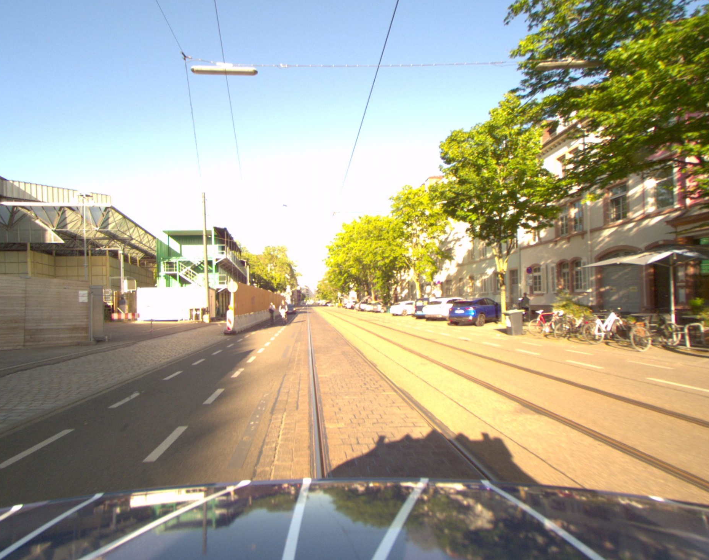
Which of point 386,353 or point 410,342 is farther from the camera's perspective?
point 410,342

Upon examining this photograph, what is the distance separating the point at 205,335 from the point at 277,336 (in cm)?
441

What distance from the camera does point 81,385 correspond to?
6674 millimetres

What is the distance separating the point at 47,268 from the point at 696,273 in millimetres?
41149

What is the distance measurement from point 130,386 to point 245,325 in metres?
15.0

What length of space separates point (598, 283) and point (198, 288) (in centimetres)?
2714

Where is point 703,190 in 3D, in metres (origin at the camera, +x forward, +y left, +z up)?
(10.56, -8.86, 2.25)

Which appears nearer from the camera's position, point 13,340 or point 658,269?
point 13,340

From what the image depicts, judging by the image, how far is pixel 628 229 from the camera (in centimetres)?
1833

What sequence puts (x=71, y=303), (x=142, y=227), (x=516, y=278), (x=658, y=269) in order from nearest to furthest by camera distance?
(x=71, y=303) < (x=658, y=269) < (x=516, y=278) < (x=142, y=227)

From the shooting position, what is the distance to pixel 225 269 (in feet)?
123

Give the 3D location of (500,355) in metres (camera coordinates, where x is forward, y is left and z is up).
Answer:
(9.49, -3.68, -1.99)

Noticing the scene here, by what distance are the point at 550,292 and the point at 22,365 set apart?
26034 mm

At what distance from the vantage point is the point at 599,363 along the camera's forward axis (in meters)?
8.40

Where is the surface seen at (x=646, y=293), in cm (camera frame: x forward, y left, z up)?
(1738, -1269, -71)

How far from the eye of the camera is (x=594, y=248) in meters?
20.3

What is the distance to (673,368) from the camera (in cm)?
798

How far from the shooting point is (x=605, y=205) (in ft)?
64.5

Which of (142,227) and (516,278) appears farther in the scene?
(142,227)

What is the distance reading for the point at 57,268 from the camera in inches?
1094

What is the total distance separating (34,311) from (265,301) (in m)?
22.1

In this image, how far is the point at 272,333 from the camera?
19.3 meters

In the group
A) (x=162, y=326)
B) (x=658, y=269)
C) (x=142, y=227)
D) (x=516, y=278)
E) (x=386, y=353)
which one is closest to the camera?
(x=386, y=353)
